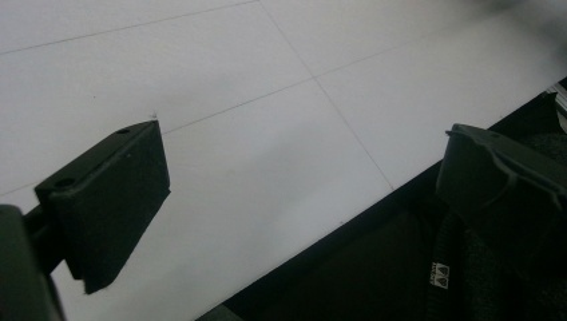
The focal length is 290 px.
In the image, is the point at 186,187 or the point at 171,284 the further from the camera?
the point at 186,187

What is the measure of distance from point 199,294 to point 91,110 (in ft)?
0.425

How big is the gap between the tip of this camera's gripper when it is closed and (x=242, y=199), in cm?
8.3

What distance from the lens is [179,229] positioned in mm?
164

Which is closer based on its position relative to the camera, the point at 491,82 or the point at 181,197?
the point at 181,197

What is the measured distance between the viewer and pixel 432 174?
0.224 metres

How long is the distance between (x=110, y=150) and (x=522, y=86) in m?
0.374

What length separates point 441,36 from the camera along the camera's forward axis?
29.7 cm

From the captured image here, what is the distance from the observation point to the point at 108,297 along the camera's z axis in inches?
5.62

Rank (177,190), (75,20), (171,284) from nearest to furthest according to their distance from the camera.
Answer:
(171,284) → (177,190) → (75,20)

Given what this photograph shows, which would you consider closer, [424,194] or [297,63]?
[424,194]

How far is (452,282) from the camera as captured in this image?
0.190 metres

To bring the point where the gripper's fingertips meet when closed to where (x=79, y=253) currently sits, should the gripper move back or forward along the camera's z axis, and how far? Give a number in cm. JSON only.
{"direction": "back", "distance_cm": 4.8}

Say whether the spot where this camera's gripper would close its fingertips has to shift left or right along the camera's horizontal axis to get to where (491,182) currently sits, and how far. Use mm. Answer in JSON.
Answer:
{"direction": "right", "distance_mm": 47}

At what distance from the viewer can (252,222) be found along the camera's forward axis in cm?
17.5

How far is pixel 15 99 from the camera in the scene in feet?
0.560

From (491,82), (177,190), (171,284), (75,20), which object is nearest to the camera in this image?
(171,284)

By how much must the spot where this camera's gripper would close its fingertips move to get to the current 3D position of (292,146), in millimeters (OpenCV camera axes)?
(1, -5, 96)

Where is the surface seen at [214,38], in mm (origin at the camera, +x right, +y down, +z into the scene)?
(-54, -96, 227)

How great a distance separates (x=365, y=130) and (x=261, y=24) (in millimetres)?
124

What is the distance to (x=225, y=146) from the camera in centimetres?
19.1

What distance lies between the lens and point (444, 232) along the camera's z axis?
20.4cm

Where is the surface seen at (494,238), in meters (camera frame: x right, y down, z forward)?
(0.053, 0.019, 0.072)

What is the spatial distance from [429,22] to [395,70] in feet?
0.305

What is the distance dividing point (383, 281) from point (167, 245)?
13.1 cm

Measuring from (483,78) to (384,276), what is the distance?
0.230m

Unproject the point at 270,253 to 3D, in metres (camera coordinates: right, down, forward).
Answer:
(-0.008, 0.054, 0.170)
